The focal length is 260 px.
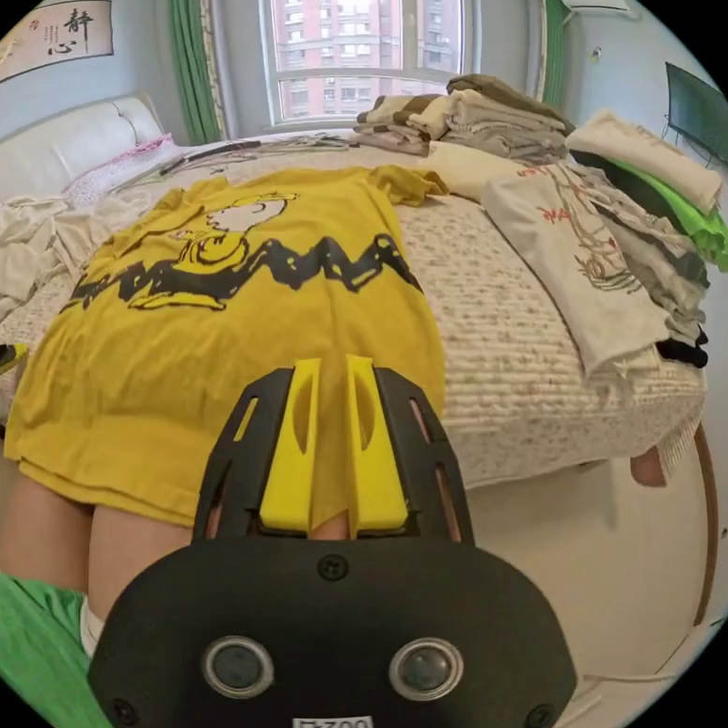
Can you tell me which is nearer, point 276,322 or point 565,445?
point 276,322

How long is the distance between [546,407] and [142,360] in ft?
1.328

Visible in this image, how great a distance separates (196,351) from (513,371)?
11.48 inches

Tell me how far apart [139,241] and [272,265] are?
33.5 centimetres

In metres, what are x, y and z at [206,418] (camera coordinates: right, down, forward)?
(-0.141, 0.049, 0.208)

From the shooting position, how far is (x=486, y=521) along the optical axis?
2.286ft

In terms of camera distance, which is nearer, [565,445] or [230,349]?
[230,349]

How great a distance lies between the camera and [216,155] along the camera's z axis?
935 mm

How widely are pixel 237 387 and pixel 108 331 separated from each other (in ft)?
0.634

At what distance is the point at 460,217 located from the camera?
39.7 cm

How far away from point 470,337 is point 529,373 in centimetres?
6.8

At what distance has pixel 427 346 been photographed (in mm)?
229

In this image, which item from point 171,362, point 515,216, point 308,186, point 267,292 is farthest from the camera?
point 308,186

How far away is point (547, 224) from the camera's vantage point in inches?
12.19

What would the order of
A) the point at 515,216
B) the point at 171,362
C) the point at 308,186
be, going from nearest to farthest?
the point at 171,362
the point at 515,216
the point at 308,186

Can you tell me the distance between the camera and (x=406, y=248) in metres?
0.327

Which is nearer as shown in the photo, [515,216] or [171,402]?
[171,402]

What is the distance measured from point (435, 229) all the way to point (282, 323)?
0.284m

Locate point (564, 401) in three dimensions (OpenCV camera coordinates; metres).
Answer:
(0.209, 0.037, 0.230)

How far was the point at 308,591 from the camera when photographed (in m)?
0.039

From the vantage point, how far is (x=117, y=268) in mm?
298

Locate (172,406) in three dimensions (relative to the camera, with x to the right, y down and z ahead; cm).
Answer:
(-17.8, 4.0, 20.3)

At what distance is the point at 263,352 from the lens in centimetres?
21.4
